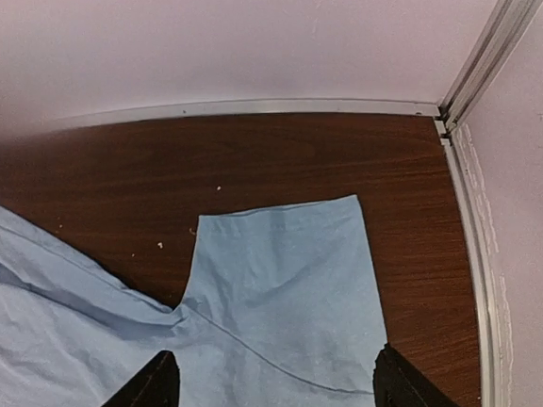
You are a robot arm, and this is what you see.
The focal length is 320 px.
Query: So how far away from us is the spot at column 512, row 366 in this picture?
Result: about 9.8 inches
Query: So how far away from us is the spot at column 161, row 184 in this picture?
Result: about 13.4 inches
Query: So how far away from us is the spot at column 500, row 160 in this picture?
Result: about 12.2 inches
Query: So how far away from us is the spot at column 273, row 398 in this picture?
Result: about 9.9 inches
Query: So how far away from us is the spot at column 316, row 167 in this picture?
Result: about 13.5 inches
